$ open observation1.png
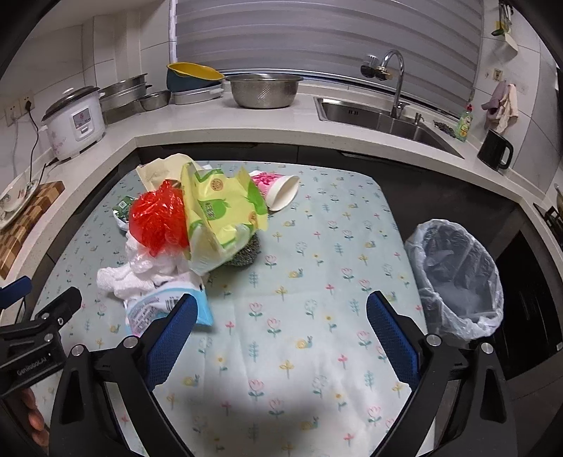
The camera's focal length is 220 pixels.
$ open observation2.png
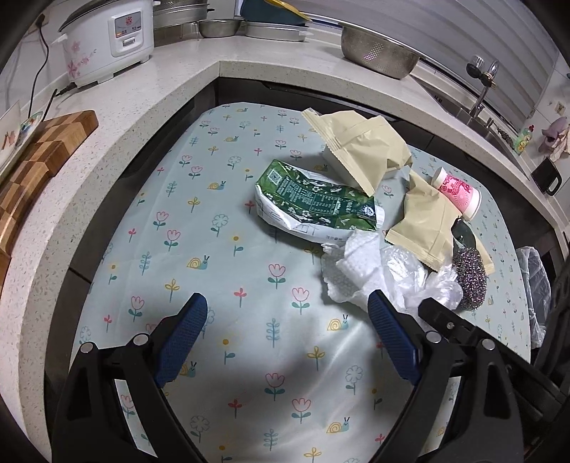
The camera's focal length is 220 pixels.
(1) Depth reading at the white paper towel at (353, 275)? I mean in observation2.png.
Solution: Maybe 16.1 centimeters.
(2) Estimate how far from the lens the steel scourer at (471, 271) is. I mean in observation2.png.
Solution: Maybe 17.0 centimeters.
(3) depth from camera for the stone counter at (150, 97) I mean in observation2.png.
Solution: I'd estimate 21.8 centimeters.
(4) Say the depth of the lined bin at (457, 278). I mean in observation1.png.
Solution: It's about 40.7 centimeters away.
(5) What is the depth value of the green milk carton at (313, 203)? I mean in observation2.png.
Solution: I'd estimate 21.0 centimeters.
